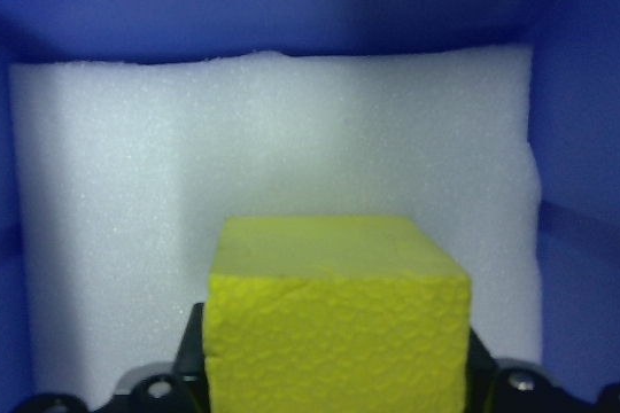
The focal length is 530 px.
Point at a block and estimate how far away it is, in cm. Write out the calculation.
Location: (338, 310)
Edge pixels: (202, 314), (470, 314)
Size in the image = 470 - 202 = 268 px
True size ≈ 5.7 cm
Depth = focal length × true size / size in the image = 530 × 5.7 / 268 = 11.3 cm
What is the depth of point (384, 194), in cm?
17.7
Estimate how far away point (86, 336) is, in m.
0.18
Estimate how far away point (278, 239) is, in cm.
14.8
